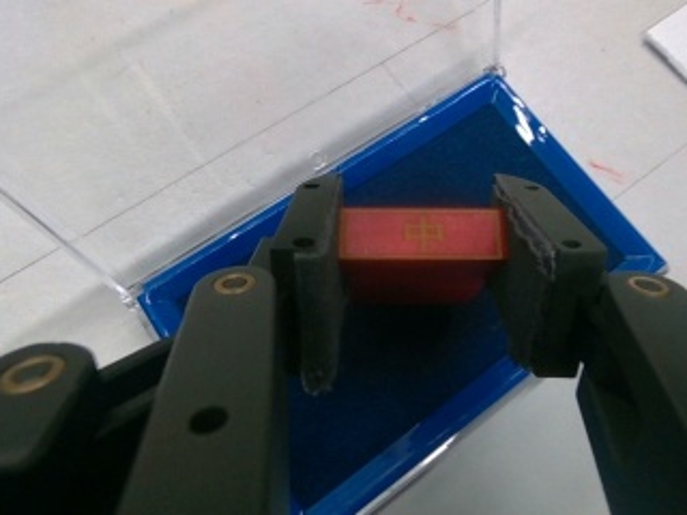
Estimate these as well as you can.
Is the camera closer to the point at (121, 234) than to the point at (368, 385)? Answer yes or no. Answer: no
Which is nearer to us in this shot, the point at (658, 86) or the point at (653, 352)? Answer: point at (653, 352)
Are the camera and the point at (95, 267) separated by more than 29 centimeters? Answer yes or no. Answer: no
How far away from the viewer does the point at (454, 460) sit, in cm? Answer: 13
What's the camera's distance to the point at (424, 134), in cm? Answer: 15
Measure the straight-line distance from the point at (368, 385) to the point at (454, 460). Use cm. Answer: 4
